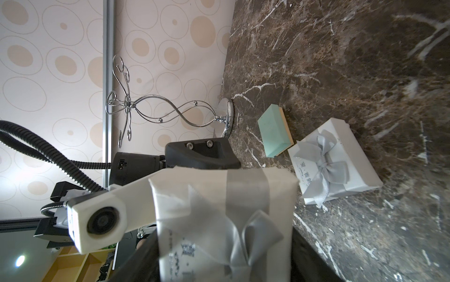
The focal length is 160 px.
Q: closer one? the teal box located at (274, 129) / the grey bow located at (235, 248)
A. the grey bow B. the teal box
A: A
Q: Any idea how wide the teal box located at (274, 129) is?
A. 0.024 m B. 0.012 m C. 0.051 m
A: C
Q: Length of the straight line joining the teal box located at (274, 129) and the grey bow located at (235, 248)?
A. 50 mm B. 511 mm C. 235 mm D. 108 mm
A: C
